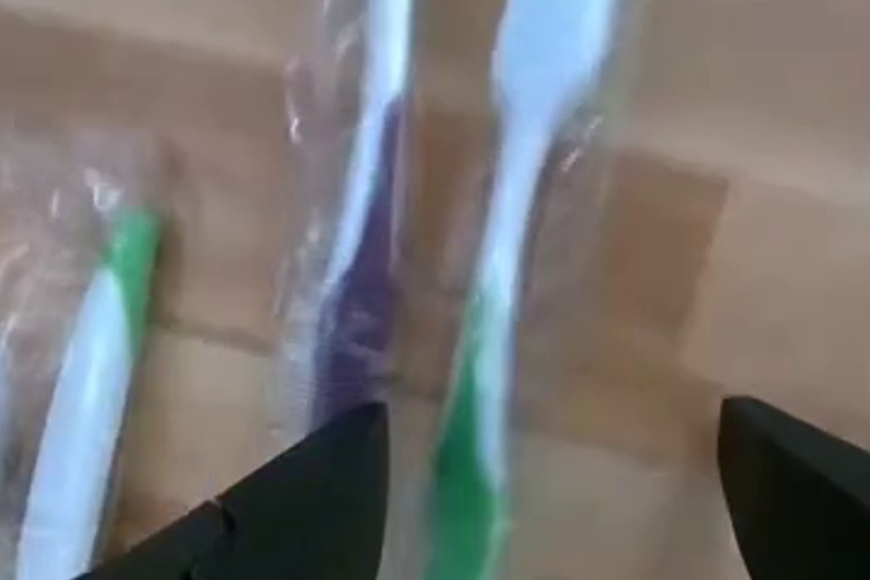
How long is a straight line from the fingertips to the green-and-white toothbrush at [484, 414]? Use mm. 15
